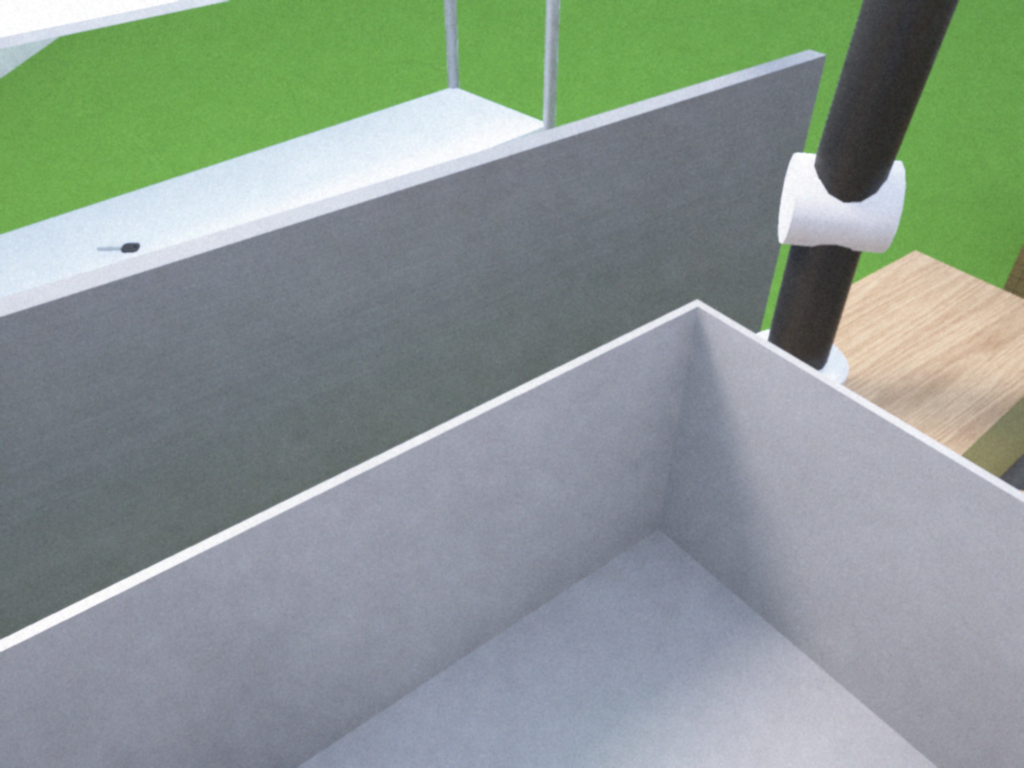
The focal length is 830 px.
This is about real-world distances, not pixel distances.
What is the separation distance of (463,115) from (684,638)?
1101 mm

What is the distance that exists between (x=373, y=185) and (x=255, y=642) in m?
0.346

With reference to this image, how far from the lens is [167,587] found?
28.8 cm

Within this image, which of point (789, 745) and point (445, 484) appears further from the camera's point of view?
point (789, 745)

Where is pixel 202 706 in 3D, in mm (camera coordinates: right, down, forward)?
(-125, 130, 332)

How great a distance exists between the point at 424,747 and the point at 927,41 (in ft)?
1.421

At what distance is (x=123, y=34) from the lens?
3598mm

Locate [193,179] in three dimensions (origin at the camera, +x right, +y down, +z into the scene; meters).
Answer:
(-0.456, -0.293, 1.182)

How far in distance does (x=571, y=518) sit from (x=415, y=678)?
11.5cm

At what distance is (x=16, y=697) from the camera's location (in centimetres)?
27.2

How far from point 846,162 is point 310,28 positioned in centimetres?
367.5

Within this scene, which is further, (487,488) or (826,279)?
(826,279)

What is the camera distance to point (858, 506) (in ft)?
1.230

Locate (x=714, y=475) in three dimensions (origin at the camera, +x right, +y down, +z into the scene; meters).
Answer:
(0.110, 0.050, 0.450)

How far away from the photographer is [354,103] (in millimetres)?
2985

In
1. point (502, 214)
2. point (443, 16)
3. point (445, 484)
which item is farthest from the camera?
point (443, 16)

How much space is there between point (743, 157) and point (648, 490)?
0.452 meters

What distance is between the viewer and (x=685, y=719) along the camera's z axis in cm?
41.8

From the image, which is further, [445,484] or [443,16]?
[443,16]

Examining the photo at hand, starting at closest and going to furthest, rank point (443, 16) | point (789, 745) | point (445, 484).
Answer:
point (445, 484) → point (789, 745) → point (443, 16)

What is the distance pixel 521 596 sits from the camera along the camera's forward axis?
45.0 cm

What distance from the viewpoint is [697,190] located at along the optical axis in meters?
0.783

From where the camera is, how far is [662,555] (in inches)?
19.63
